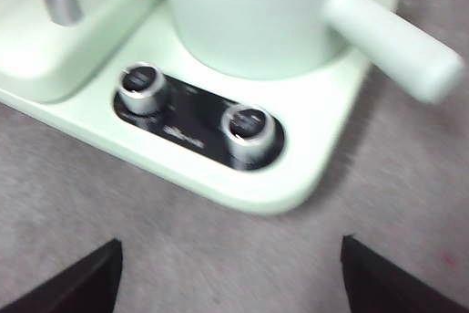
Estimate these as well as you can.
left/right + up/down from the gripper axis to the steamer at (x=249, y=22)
right 1.3 centimetres; up 5.5 centimetres
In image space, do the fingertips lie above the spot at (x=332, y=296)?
yes
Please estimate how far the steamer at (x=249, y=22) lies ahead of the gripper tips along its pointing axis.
17.4 centimetres
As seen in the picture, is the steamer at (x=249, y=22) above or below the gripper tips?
above
